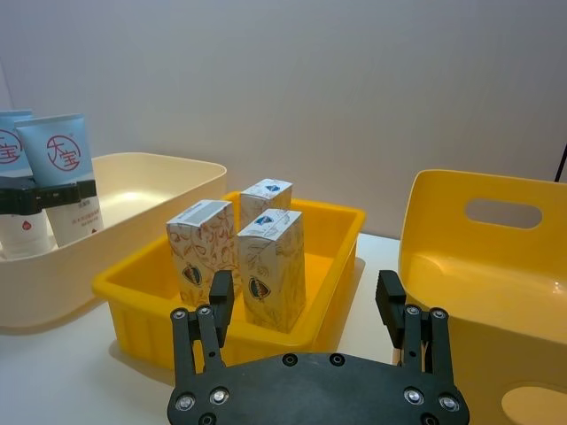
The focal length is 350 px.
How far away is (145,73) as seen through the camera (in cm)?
56.7

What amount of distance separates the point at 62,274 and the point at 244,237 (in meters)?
0.175

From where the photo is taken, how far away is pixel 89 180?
0.394m

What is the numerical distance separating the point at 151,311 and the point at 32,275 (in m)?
0.132

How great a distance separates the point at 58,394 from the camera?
25.9 centimetres

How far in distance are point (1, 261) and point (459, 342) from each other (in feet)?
1.098

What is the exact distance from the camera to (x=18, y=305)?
0.298 m

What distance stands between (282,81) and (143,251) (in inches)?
11.95

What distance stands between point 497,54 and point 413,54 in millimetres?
90

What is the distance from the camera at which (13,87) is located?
2.319 ft

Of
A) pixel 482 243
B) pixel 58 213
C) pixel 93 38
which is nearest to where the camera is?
pixel 58 213

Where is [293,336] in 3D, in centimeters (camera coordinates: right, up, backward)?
(0.5, -7.9, -22.2)

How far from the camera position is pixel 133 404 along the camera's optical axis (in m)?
0.254

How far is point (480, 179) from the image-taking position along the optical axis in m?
0.401

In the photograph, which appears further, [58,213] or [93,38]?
[93,38]

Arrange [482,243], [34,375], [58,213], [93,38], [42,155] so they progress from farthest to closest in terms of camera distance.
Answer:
[93,38], [482,243], [58,213], [42,155], [34,375]

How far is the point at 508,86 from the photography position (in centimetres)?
39.1

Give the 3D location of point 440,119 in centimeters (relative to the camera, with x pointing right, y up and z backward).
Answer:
(19.3, 11.6, -42.9)

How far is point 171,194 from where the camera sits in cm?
61.4

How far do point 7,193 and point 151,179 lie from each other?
1.010 feet

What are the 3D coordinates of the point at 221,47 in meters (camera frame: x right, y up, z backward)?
(-0.091, 0.239, -0.500)

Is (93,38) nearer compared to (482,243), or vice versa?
(482,243)

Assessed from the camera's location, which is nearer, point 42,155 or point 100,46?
point 42,155
